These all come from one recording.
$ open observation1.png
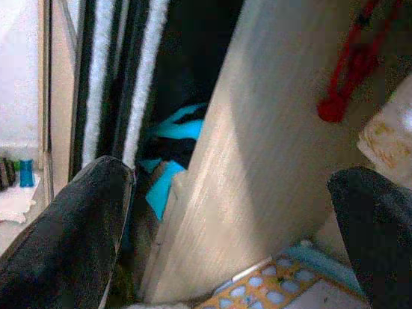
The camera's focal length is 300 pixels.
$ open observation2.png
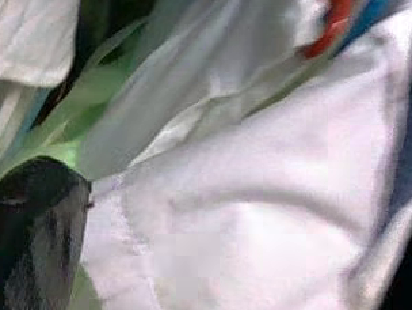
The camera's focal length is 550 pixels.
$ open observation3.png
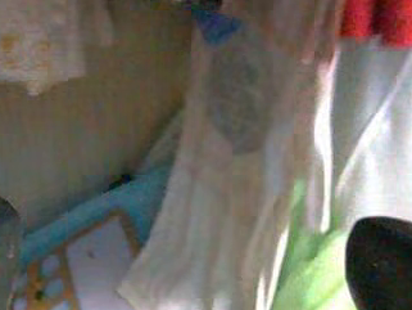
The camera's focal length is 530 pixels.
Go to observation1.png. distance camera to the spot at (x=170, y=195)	18.5 in
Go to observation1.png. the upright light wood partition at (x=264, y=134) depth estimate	15.8 in
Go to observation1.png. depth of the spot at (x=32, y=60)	39.6 in
